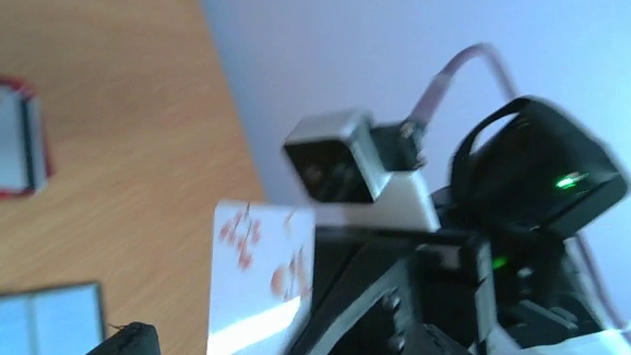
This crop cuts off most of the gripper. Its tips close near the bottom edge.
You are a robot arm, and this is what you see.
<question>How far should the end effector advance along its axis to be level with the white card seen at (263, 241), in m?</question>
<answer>0.066 m or so.</answer>
